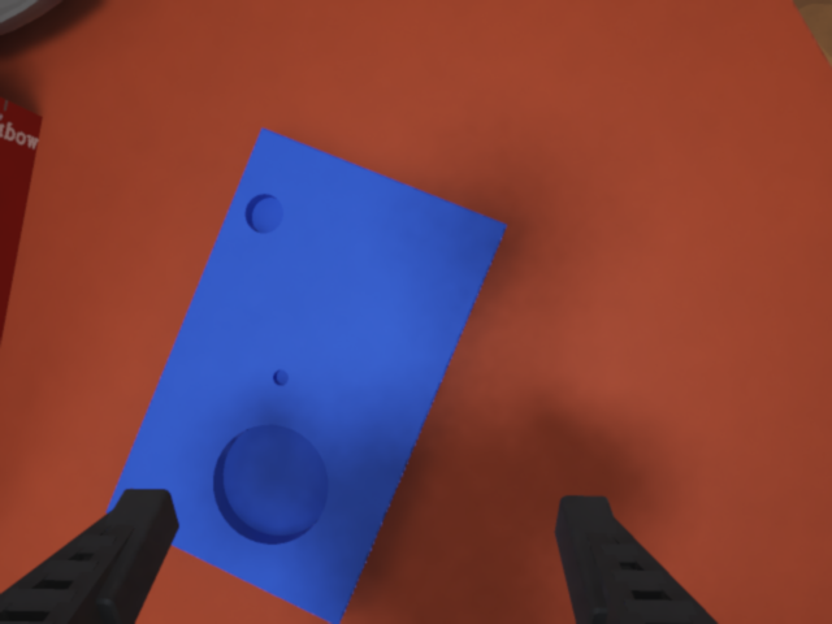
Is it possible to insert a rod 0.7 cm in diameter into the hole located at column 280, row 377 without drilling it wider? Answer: No.
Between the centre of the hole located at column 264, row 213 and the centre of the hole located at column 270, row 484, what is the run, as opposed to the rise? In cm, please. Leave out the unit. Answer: 8.1
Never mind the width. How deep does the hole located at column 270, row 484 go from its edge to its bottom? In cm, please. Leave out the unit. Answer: 0.7
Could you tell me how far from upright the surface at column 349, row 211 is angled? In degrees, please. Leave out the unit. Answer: 90
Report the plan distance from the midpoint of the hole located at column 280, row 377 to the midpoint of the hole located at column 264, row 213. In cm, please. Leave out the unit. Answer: 5.0
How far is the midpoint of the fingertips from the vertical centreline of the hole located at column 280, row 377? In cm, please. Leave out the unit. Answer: 4.2
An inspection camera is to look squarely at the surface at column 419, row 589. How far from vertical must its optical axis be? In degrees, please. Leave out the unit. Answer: 0
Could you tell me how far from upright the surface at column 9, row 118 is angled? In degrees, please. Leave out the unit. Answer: 0
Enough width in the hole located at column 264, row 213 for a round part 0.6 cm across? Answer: Yes.
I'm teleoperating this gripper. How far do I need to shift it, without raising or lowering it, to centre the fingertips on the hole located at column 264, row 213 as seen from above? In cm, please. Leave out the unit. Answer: 8.0
